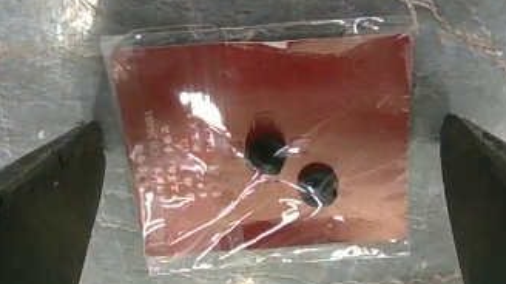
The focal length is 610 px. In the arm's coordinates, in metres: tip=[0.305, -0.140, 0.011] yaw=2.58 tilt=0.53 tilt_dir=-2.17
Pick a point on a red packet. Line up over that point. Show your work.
Red packet: pixel (266, 144)
Spot straight below the gripper: (268, 136)
Gap right in the image ≈ 0.000 m
Gap up in the image ≈ -0.001 m
Image right, in the arm's axes = (cos(yaw), sin(yaw)) = (cos(2.58), sin(2.58)) = (-0.846, 0.533)
Image up, in the arm's axes = (-sin(yaw), cos(yaw)) = (-0.533, -0.846)
Move = gap right × image right + gap up × image up = 0.000 × (-0.846, 0.533) + (-0.001) × (-0.533, -0.846) = (0.001, 0.001) m
New position = tip + move = (0.305, -0.140) + (0.001, 0.001) = (0.306, -0.139) m
Length of the move = √(0.001² + 0.001²) = 0.001 m
Lined up before the move (within 0.02 m)? 0.001 < 0.02, so yes
